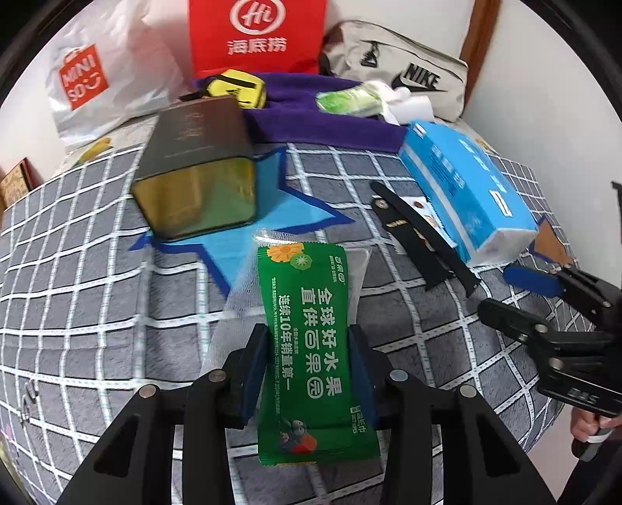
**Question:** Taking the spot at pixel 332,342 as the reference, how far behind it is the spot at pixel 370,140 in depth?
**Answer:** 11.7 cm.

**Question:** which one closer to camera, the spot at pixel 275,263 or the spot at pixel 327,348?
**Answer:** The spot at pixel 327,348.

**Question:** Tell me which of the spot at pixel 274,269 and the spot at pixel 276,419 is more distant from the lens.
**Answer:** The spot at pixel 274,269.

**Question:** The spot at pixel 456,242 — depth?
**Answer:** 17.9 cm.

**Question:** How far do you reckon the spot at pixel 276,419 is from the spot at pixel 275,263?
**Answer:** 8.3 cm.

